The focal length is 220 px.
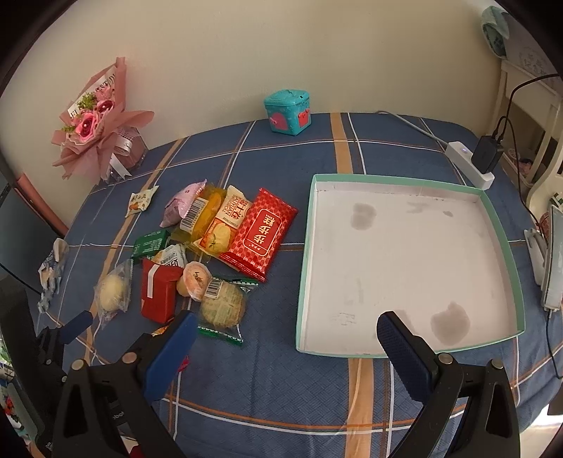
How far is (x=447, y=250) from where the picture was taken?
8.92 inches

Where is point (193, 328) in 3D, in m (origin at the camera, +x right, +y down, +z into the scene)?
(-0.046, 0.040, 0.095)

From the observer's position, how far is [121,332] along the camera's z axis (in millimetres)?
242

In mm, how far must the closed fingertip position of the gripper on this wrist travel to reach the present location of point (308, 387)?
117

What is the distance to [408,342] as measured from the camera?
7.4cm

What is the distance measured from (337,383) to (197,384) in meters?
0.153

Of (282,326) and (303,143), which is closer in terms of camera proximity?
(282,326)

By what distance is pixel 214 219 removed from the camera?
0.259 m

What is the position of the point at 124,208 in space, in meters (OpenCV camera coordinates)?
(-0.383, -0.094, 0.404)

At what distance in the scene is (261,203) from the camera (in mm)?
281

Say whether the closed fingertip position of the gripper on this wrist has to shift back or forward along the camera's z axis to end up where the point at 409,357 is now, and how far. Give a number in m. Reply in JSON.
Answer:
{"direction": "back", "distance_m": 0.060}

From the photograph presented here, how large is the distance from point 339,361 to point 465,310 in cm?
16.5

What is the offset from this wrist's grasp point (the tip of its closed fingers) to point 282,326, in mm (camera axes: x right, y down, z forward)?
(-4, 47, 94)

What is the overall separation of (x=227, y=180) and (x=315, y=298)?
25.8 cm

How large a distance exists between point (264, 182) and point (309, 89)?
29.6 centimetres

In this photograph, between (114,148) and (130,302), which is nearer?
(130,302)

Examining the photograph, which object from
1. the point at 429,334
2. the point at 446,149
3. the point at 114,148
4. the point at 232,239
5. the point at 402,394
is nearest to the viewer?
the point at 402,394

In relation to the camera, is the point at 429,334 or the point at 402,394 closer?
the point at 402,394

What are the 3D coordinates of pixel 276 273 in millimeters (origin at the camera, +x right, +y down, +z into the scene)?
(-10, 30, 257)

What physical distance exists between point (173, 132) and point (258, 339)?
2.015 ft

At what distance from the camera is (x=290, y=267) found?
0.258 meters

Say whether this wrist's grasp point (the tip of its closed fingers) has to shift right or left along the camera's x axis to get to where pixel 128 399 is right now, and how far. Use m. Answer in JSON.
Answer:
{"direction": "left", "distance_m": 0.049}

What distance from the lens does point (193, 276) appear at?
239mm

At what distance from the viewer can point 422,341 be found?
72mm

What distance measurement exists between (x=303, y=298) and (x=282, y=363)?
2.88 inches

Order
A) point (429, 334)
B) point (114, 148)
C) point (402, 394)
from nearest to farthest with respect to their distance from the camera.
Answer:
point (402, 394)
point (429, 334)
point (114, 148)

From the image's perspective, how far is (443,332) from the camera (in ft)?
0.589
